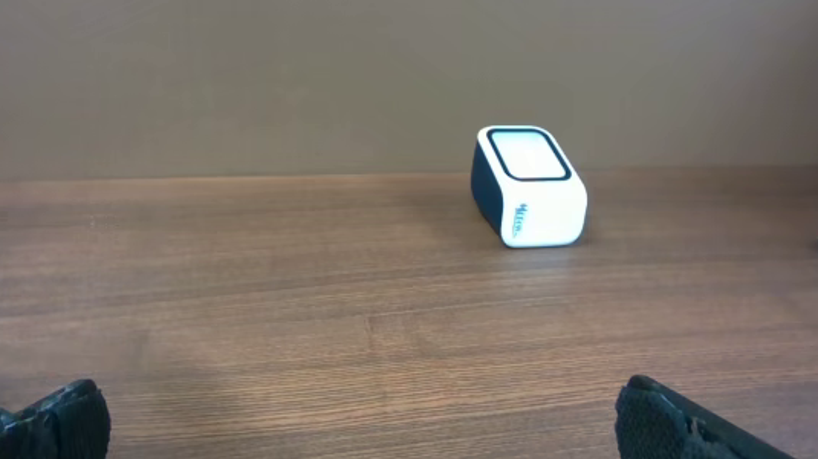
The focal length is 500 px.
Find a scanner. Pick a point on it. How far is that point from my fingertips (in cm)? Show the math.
Where the fingertips would meet: pixel (360, 406), depth: about 9.5 cm
Scanner: pixel (529, 205), depth: about 46.9 cm
Forward = object depth - fingertip depth = 46.9 - 9.5 = 37.4 cm
Right of the fingertips: about 15.6 cm
Down from the fingertips: about -5.7 cm
Total distance = sqrt(forward^2 + right^2 + down^2) = sqrt(37.4^2 + 15.6^2 + (-5.7)^2) = 40.9 cm
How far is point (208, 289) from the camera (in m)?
0.408
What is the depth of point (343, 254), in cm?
46.5
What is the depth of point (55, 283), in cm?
40.3
